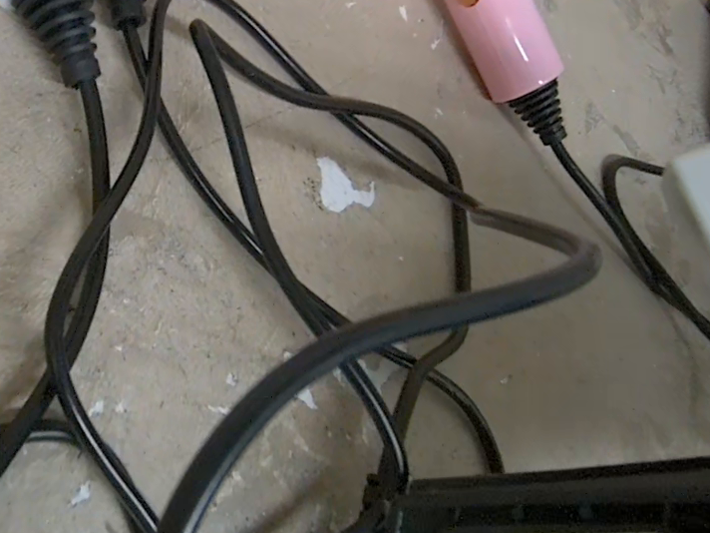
Query: If you measured straight from point x=378, y=382 to point x=52, y=315 with a ruler, what would you get?
Result: 12.6 cm
Query: If you measured straight from point x=150, y=328 to point x=492, y=241 with a ruler, what would you get?
Result: 18.3 cm
Query: If you measured straight from point x=105, y=100 to point x=533, y=192 with a ruler, what would you get?
Result: 23.4 cm
Query: Pick the farther one: point x=378, y=382 or point x=52, y=315.
Result: Point x=378, y=382
Query: depth from camera for point x=150, y=328
Result: 18.7 cm
Query: Does point x=533, y=192 lie farther from the camera than point x=40, y=191? Return a boolean.
Result: True
Query: How far back from the lens is point x=492, y=241?
Result: 32.8 cm
Query: distance from camera to point x=105, y=100?
Result: 19.4 cm
